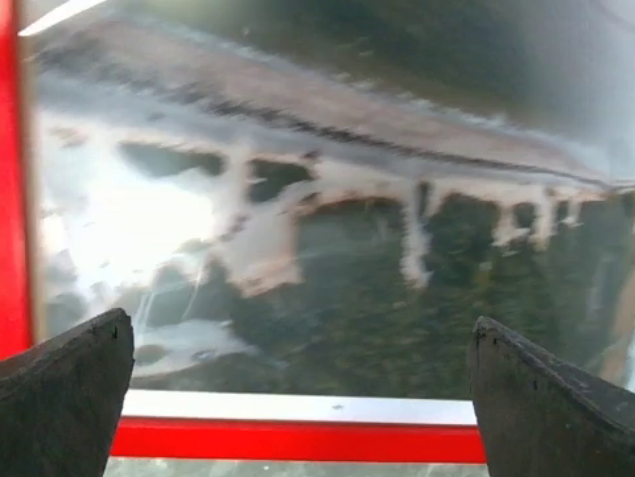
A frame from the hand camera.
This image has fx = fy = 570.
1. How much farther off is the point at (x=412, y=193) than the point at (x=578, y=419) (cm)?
20.6 cm
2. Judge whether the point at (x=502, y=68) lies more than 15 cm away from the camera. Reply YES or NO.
YES
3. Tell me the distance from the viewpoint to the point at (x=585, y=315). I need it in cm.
31.4 cm
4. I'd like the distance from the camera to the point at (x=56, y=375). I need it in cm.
10.5 cm
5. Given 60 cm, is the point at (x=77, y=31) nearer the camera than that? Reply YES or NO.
YES
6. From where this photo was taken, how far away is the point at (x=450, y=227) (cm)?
29.5 cm
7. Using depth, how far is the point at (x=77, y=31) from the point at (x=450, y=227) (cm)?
20.2 cm
